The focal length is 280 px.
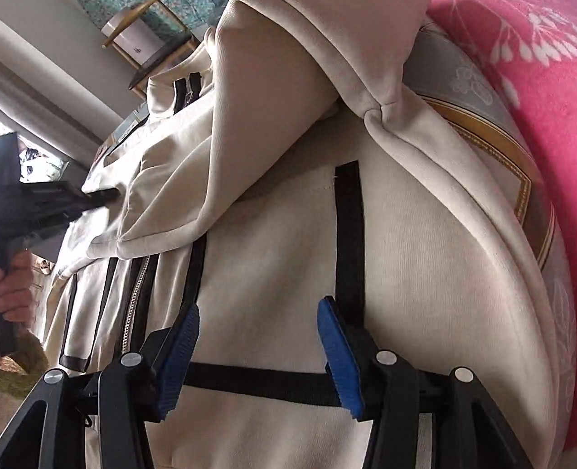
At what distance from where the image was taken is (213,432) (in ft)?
0.38

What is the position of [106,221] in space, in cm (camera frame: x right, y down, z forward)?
(-20.2, -1.5, 26.5)

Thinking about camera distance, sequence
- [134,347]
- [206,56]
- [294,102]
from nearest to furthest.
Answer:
1. [294,102]
2. [134,347]
3. [206,56]

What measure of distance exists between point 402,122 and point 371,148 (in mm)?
30

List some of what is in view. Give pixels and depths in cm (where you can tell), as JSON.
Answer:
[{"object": "zipper", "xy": [135, 296], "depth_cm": 19.9}, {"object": "jacket", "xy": [282, 255], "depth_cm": 14.7}, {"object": "wooden stool", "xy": [151, 42], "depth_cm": 131.3}, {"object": "black straps", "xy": [350, 228], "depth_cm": 13.6}, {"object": "sleeve", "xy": [259, 119], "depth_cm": 13.1}, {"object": "pink blanket", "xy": [531, 51]}]

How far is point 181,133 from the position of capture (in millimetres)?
238

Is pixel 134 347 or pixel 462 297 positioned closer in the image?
pixel 462 297

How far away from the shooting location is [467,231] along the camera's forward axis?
0.10m

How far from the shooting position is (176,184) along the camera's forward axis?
0.18 meters

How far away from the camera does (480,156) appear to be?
106 mm

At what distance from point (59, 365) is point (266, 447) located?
297mm

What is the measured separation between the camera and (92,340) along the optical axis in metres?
0.21

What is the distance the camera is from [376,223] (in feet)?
0.41

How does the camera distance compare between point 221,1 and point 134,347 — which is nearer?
point 134,347

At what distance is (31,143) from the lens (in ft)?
3.32

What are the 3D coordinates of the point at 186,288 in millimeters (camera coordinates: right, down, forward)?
(-67, 37, 176)

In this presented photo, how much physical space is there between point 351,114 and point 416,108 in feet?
0.18

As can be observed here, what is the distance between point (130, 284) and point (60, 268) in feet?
0.67
